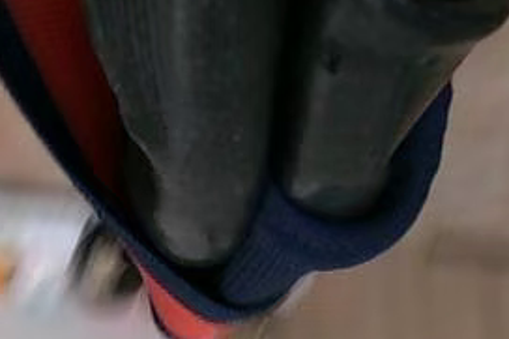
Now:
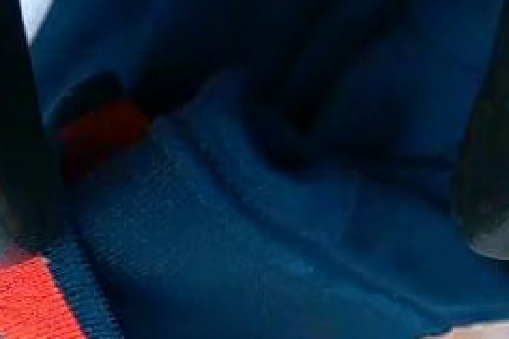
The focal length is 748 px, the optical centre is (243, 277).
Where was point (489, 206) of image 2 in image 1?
on the gripper
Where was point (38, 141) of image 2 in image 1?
on the gripper
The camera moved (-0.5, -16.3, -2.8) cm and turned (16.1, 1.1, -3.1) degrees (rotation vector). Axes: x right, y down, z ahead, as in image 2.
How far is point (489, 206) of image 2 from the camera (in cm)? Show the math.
In image 1: it moves with the camera, so can't triangulate
Depth by eye ≈ 8.9 cm
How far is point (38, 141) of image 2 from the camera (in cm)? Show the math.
In image 1: it moves with the camera, so can't triangulate
Depth by eye ≈ 9.1 cm
